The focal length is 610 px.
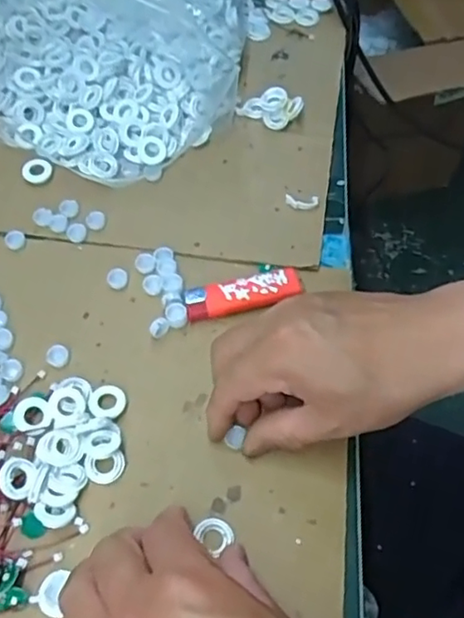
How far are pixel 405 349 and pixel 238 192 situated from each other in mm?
223

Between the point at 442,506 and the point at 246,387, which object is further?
the point at 442,506

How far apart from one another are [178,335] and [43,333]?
9.1cm

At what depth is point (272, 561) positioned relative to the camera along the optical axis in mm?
343

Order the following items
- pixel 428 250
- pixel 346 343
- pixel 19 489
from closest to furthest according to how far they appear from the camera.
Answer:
pixel 346 343
pixel 19 489
pixel 428 250

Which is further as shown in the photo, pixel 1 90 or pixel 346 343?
pixel 1 90

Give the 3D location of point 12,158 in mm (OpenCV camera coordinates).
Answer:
(-177, -121, 493)

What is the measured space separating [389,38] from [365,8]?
0.082 m

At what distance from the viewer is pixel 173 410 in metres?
0.389

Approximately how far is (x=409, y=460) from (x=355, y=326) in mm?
239

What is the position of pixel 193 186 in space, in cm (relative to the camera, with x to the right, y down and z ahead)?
(-3.0, -9.7, 48.4)

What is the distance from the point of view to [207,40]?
1.773ft

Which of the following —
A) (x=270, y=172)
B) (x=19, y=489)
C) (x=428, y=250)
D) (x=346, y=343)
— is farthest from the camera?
(x=428, y=250)

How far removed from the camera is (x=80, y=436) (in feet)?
1.198

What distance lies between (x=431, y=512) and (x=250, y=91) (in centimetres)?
39.3

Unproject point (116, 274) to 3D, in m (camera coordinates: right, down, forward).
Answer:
(-0.082, -0.024, 0.433)

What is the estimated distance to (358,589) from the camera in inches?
13.33

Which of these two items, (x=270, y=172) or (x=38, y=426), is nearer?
(x=38, y=426)

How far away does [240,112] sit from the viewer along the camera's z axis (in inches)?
20.80

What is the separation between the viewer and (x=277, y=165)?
49.7 centimetres

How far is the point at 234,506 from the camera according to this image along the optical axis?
358mm

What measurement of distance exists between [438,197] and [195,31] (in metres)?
1.030

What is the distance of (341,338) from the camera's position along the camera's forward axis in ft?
1.039
